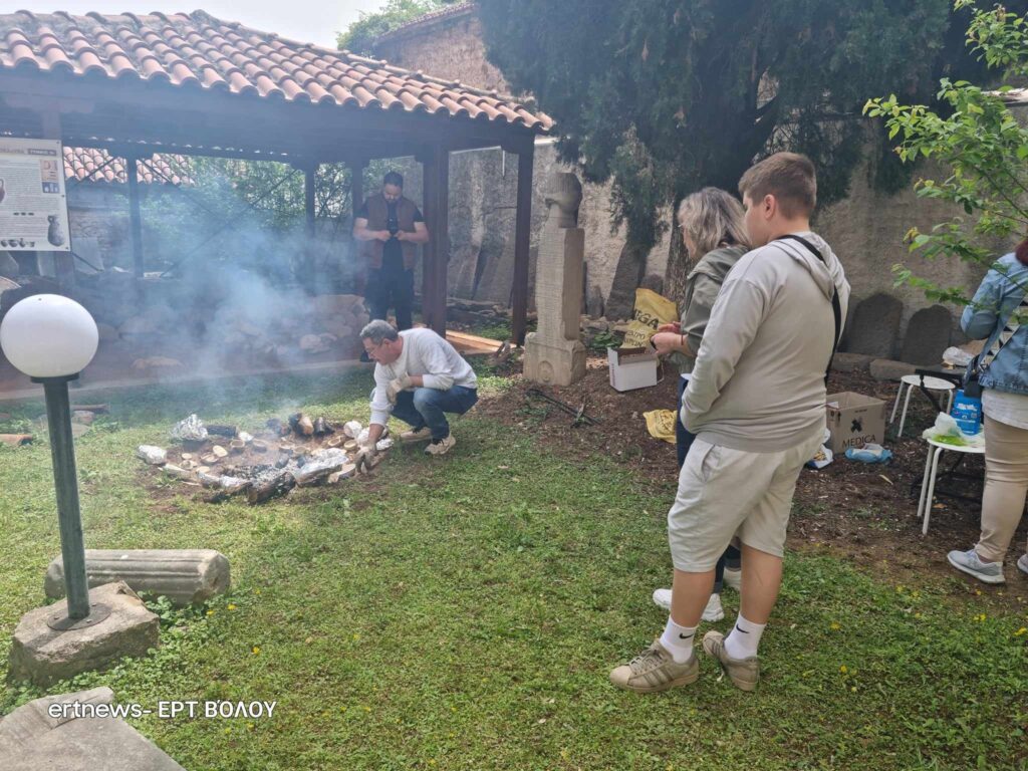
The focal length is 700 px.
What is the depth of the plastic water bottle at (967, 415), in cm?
456.2
